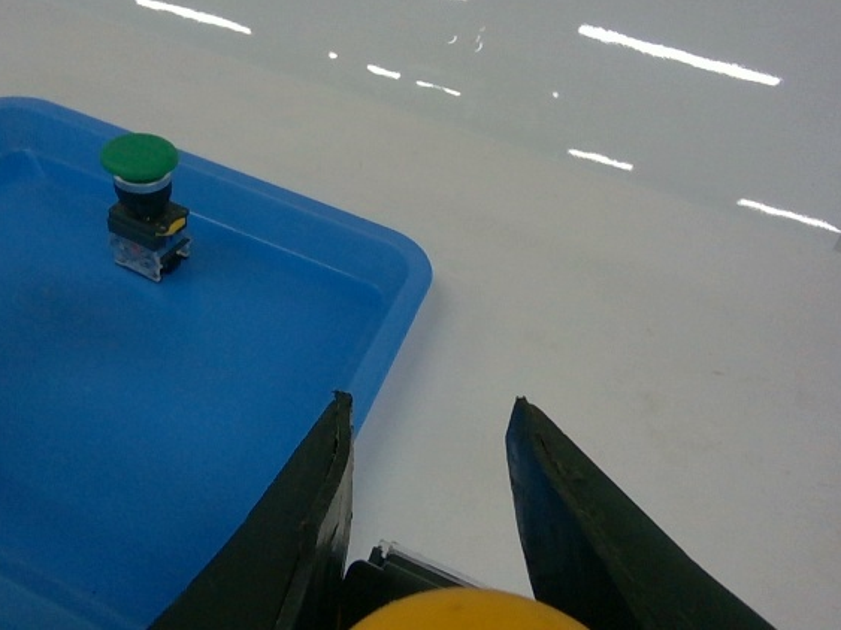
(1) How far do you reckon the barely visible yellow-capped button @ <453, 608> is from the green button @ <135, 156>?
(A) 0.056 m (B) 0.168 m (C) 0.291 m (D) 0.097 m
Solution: (C)
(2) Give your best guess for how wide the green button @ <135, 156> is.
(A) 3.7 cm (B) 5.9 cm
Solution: (A)
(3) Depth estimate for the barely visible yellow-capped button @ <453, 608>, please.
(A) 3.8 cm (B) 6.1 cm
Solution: (B)
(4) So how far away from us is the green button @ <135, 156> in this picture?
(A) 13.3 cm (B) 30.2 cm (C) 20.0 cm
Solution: (B)
